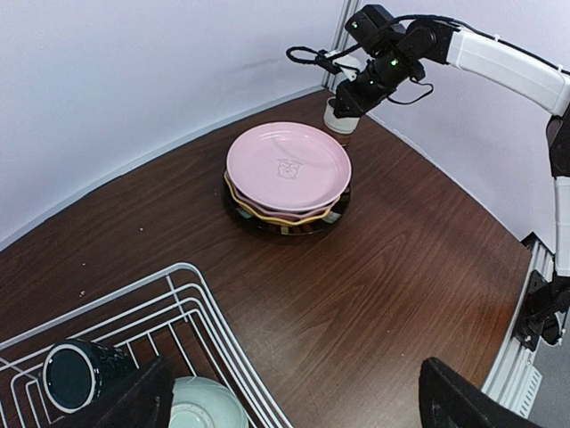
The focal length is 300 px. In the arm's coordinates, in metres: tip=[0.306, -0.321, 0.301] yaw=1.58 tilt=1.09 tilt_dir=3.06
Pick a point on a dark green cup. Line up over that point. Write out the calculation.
Dark green cup: at (82, 369)
Going straight down, the gripper lands at: (257, 407)
Offset right in the image ~ -0.175 m
Offset up in the image ~ 0.004 m
Image right, in the arm's axes = (cos(yaw), sin(yaw)) = (cos(1.58), sin(1.58)) = (-0.009, 1.000)
Image up, in the arm's axes = (-sin(yaw), cos(yaw)) = (-1.000, -0.009)
Move = offset right * image right + offset up * image up = -0.175 * (-0.009, 1.000) + 0.004 * (-1.000, -0.009) = (-0.002, -0.175) m
New position = tip + move = (0.306, -0.321) + (-0.002, -0.175) = (0.304, -0.496) m
Length of the move = sqrt((-0.002)**2 + (-0.175)**2) = 0.175 m
Lined up to begin with (within 0.02 m)? 0.175 >= 0.02, so no
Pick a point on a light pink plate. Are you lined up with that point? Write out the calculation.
Light pink plate: at (288, 165)
Going straight down, the gripper lands at: (257, 407)
Offset right in the image ~ 0.024 m
Offset up in the image ~ 0.362 m
Image right, in the arm's axes = (cos(yaw), sin(yaw)) = (cos(1.58), sin(1.58)) = (-0.009, 1.000)
Image up, in the arm's axes = (-sin(yaw), cos(yaw)) = (-1.000, -0.009)
Move = offset right * image right + offset up * image up = 0.024 * (-0.009, 1.000) + 0.362 * (-1.000, -0.009) = (-0.362, 0.021) m
New position = tip + move = (0.306, -0.321) + (-0.362, 0.021) = (-0.056, -0.300) m
Length of the move = sqrt((-0.362)**2 + 0.021**2) = 0.363 m
Lined up (within 0.02 m)? 0.363 >= 0.02, so no
